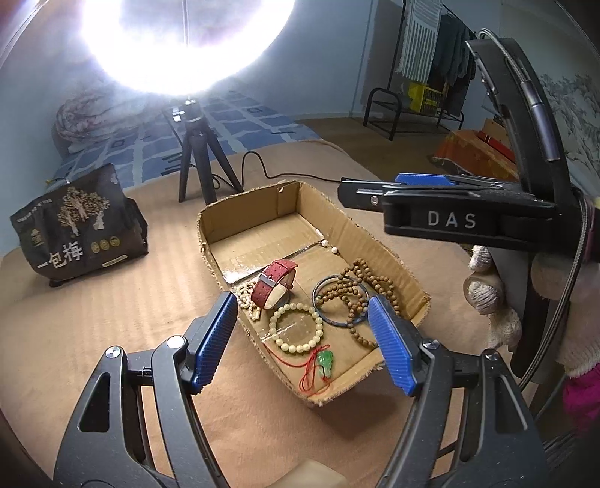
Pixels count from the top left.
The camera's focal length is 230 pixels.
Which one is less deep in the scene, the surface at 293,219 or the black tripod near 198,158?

The black tripod near 198,158

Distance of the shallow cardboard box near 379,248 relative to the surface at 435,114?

92.3 inches

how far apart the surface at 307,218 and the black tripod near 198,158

7.4 inches

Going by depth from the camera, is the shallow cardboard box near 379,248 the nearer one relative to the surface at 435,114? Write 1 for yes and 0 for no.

1

